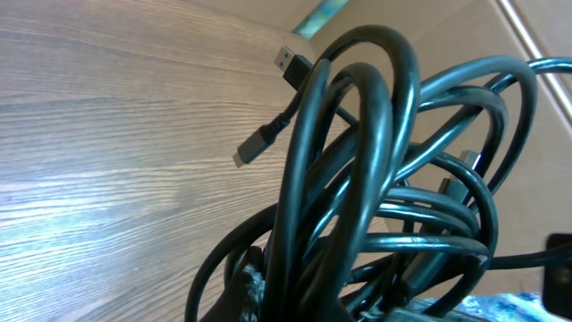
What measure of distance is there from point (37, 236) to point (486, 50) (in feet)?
2.646

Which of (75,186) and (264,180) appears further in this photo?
(264,180)

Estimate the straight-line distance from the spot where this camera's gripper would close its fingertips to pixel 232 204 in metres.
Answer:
0.431

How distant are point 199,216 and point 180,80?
0.259 meters

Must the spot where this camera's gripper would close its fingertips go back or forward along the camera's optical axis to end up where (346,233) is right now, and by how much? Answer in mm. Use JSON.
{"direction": "back", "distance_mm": 29}

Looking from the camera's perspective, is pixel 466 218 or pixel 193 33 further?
pixel 193 33

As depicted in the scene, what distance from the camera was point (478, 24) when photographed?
1.950ft

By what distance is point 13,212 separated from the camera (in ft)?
1.074

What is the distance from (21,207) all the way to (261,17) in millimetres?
661

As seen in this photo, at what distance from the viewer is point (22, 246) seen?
0.321 meters

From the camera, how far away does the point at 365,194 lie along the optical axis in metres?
0.065

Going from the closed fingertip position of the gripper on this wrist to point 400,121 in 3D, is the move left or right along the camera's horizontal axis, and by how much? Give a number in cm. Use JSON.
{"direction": "right", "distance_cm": 2.8}

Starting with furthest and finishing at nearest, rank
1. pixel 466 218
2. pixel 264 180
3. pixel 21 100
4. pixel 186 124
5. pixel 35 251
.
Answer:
pixel 264 180, pixel 186 124, pixel 21 100, pixel 35 251, pixel 466 218

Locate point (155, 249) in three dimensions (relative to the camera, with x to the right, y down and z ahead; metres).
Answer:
(-0.185, 0.123, 0.406)

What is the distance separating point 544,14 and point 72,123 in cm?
80.5

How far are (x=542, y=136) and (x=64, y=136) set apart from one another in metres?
0.796

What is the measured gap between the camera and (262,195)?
1.850ft

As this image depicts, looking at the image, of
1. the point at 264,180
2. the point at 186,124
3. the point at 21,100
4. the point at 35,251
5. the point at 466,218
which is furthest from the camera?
the point at 264,180

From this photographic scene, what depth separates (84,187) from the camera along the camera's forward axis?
1.246 ft

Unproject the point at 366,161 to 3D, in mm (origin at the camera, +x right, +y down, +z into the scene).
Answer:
(18, 0, 65)

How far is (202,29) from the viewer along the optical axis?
2.087 ft

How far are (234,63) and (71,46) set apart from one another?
1.006ft

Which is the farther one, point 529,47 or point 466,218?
point 529,47

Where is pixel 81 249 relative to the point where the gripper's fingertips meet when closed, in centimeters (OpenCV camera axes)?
(-25.1, 7.5, 25.7)

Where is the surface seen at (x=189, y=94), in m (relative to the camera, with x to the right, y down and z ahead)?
(-0.185, -0.126, 0.546)

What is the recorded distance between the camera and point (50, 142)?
375 mm

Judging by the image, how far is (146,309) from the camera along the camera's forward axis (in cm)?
37.1
